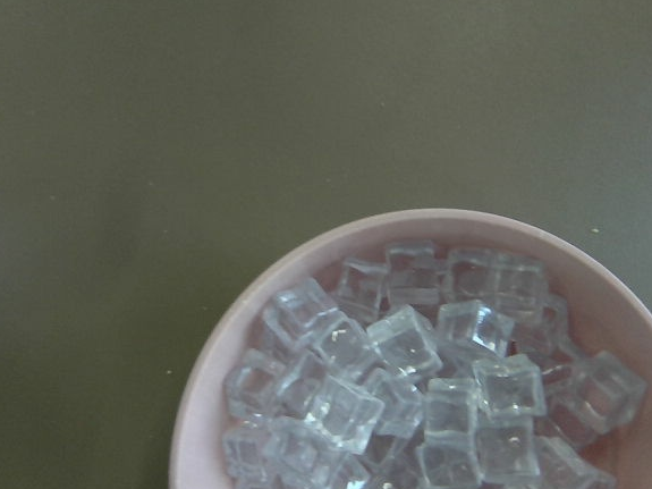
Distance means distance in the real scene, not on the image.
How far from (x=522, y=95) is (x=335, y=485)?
0.231 meters

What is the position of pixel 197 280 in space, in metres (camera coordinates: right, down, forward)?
(-0.071, 0.020, 0.291)

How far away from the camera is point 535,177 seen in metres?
0.300

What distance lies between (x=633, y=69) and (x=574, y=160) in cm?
6.4

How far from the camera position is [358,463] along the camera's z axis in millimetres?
235

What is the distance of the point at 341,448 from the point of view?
22.0cm

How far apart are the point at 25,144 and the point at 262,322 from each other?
0.591 feet

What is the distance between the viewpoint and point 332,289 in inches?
9.18

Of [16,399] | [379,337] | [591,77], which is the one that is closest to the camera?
[379,337]

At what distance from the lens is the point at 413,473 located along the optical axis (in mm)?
236

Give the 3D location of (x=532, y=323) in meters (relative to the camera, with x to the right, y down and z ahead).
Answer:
(0.088, 0.034, 0.226)

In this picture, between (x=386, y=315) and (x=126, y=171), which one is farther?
(x=126, y=171)

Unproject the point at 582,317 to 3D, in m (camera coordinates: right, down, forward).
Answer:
(0.107, 0.030, 0.221)

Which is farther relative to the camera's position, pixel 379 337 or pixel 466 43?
pixel 466 43

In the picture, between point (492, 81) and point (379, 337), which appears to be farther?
point (492, 81)

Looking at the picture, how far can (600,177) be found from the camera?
0.301 m

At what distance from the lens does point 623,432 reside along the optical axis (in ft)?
0.730

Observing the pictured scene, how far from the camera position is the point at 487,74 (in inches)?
11.91

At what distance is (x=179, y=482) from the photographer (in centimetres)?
18.9

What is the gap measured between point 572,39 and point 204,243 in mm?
241

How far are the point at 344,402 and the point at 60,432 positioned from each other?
0.170 meters

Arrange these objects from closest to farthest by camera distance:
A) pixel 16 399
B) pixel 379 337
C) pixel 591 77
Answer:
pixel 379 337 < pixel 16 399 < pixel 591 77
